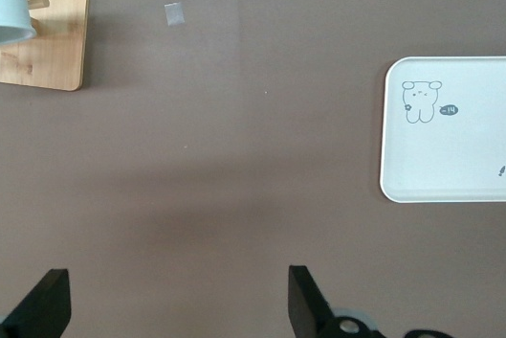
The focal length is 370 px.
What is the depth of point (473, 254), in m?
0.584
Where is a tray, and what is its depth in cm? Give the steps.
Pixel: (445, 123)
Opposite edges: (443, 57), (443, 201)
Apparent size = 201 - 57 = 144 px
Actual size: about 21.9 cm
Distance = focal length * actual size / apparent size = 370 * 21.9 / 144 = 56.3 cm
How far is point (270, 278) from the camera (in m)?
0.587
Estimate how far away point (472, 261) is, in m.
0.586
